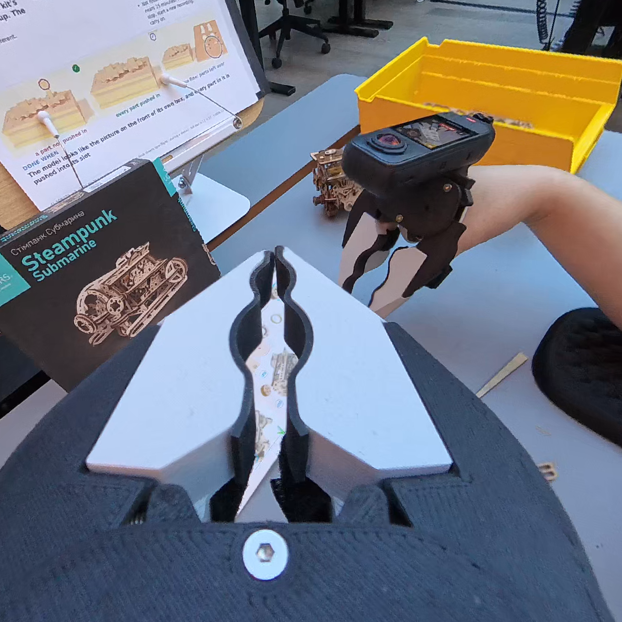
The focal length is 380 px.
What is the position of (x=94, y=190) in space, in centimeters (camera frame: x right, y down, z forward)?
(-19.3, -10.8, 31.8)

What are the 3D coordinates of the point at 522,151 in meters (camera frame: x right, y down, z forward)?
(0.250, -0.194, 0.474)

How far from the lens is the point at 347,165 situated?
0.812 ft

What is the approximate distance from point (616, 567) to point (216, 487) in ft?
1.16

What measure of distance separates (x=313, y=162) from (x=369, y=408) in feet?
2.00

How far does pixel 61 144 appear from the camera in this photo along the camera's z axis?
33.3cm

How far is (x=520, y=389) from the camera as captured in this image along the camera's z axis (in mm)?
382

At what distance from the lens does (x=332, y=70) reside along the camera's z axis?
2.55 m

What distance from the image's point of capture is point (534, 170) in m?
0.32

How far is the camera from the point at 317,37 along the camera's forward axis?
8.834 feet

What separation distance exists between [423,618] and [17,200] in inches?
16.41

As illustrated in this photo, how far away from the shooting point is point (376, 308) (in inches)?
13.55

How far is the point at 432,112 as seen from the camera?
0.49 metres

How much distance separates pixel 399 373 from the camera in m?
0.09

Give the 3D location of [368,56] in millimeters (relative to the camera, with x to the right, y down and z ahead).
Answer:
(393, -1809, 2645)
